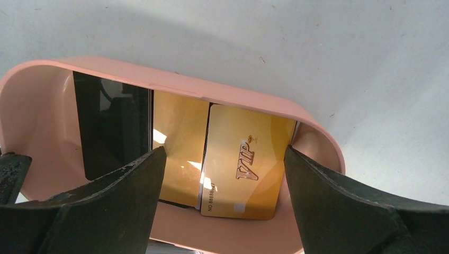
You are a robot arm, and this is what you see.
If this image were rotated 180 degrees, on which side of the gold VIP card @ 249,180 would the black card @ 111,127 be, right or left?
Right

Tap the plain gold card @ 177,143 on its side nearest the gold VIP card @ 249,180. Does it scoot left or right as the camera sees it?
Left

If someone looks at a mirrored copy of this photo, which side, right or left, should they search for the black card @ 111,127?
Right

